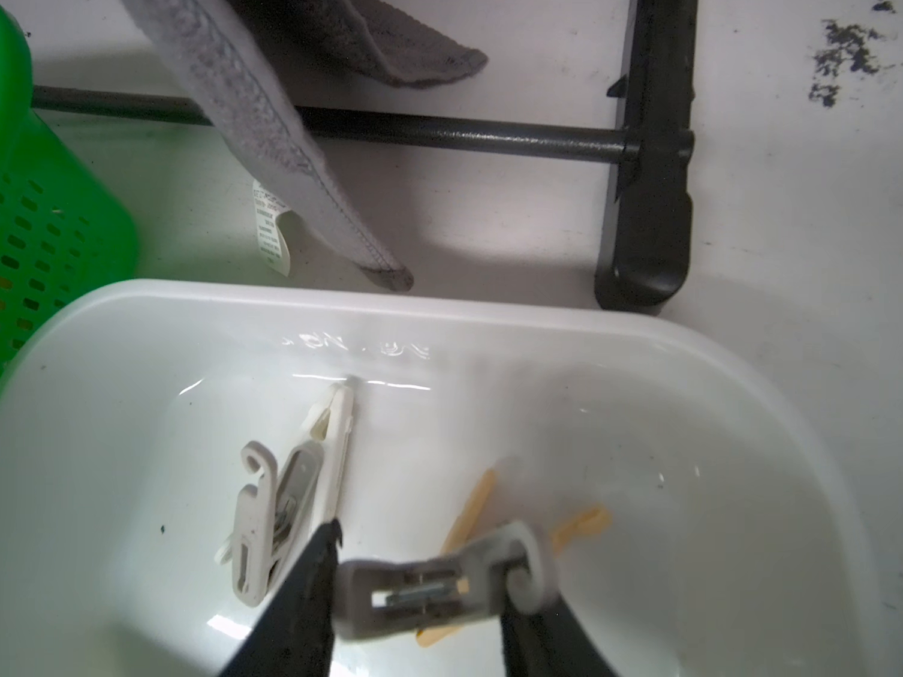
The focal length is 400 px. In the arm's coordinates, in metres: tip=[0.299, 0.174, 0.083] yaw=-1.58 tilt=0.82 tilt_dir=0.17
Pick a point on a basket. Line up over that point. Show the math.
Basket: at (24, 235)
Where the gripper would land: (418, 543)
Gap right in the picture ~ -0.146 m
Gap up in the picture ~ 0.088 m
Picture right, in the arm's axes = (cos(yaw), sin(yaw)) = (cos(-1.58), sin(-1.58)) = (-0.009, -1.000)
Picture up, in the arm's axes = (-sin(yaw), cos(yaw)) = (1.000, -0.009)
Move = gap right * picture right + gap up * picture up = -0.146 * (-0.009, -1.000) + 0.088 * (1.000, -0.009) = (0.089, 0.145) m
Target = tip + move = (0.299, 0.174) + (0.089, 0.145) = (0.388, 0.319) m
Length of the move = sqrt(0.089**2 + 0.145**2) = 0.170 m
Lined up to begin with (within 0.02 m)? 0.170 >= 0.02, so no
